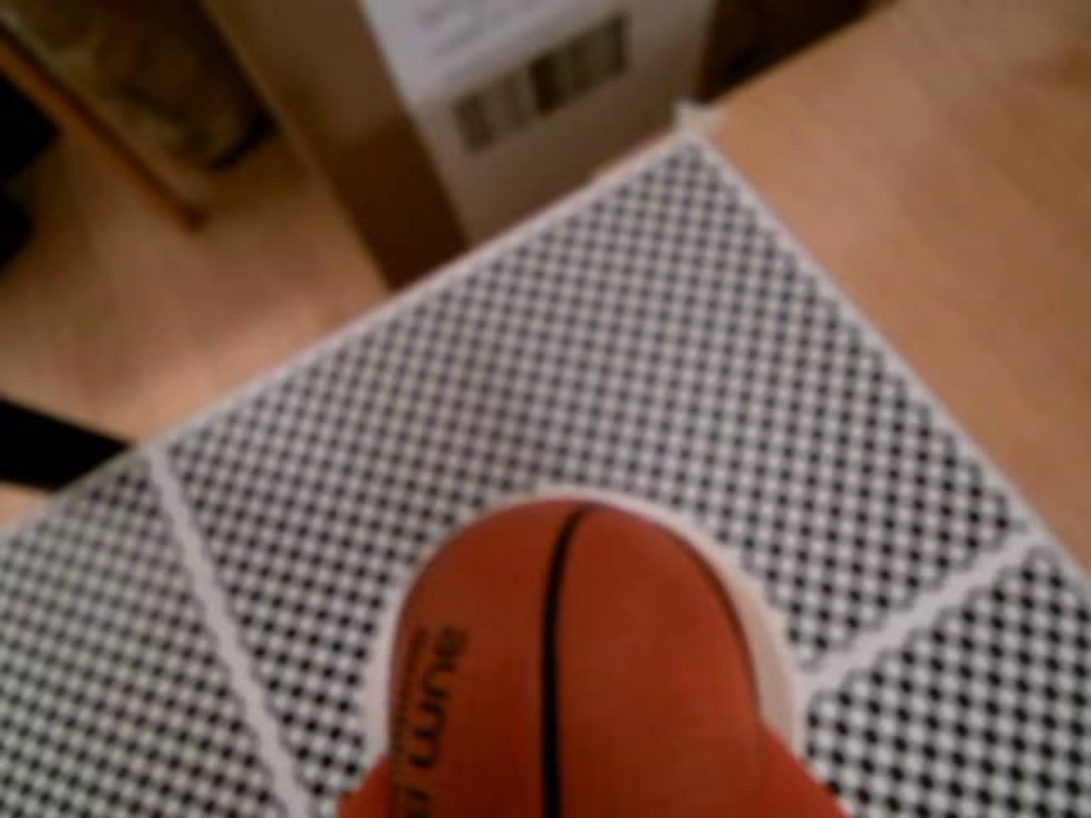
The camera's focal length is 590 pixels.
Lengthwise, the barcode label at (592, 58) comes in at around 11.7 centimetres.
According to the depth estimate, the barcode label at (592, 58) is 36.9 centimetres from the camera.
